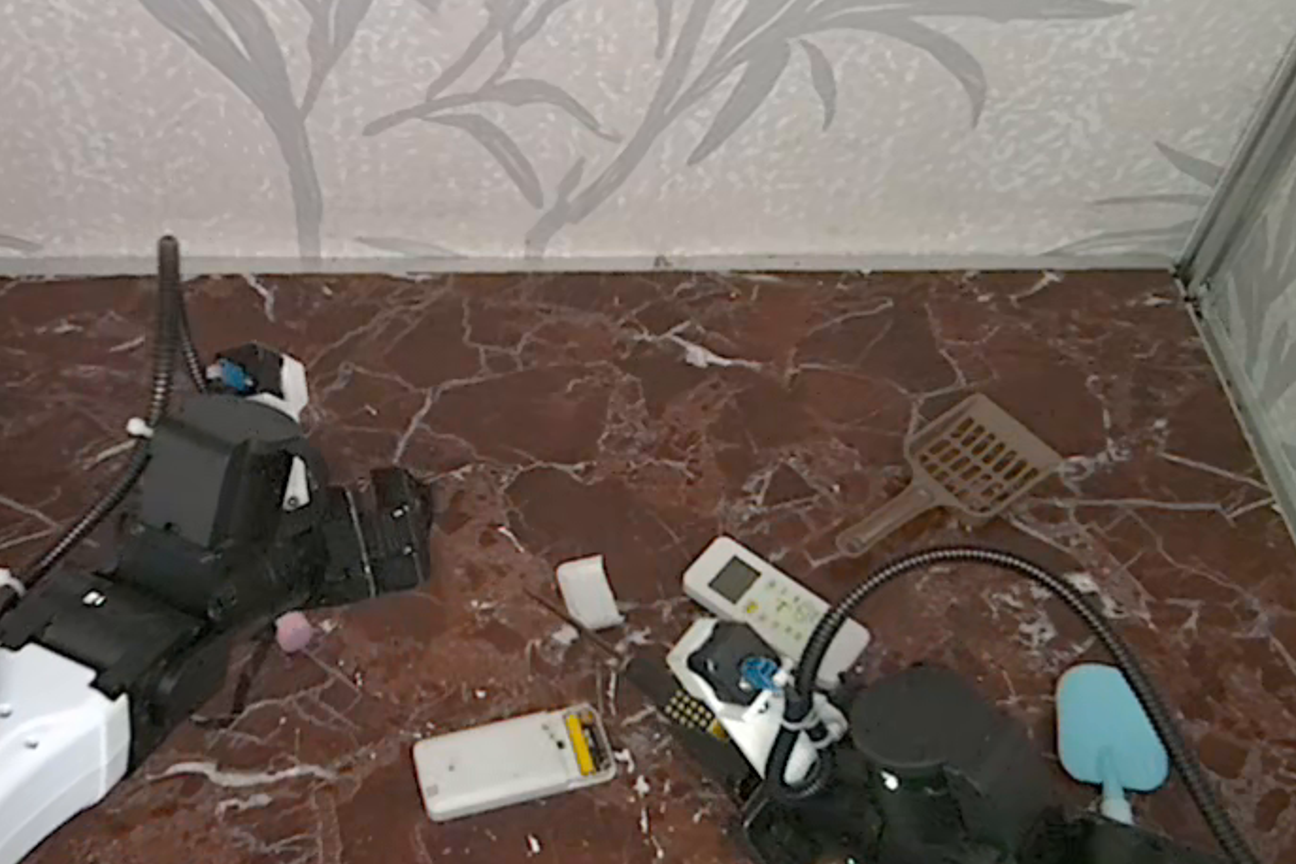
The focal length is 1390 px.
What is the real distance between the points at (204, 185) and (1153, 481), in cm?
82.8
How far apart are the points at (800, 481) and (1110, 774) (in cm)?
30.5
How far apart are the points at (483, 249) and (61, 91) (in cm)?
39.1
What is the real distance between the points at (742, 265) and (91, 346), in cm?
58.3
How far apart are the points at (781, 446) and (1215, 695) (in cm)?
35.6
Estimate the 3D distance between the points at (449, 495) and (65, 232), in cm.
45.4
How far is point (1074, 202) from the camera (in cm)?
124.8
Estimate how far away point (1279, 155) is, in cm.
115.2
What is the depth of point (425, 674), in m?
0.99
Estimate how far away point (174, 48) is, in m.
1.11
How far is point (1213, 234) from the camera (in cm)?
124.2
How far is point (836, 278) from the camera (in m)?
1.26
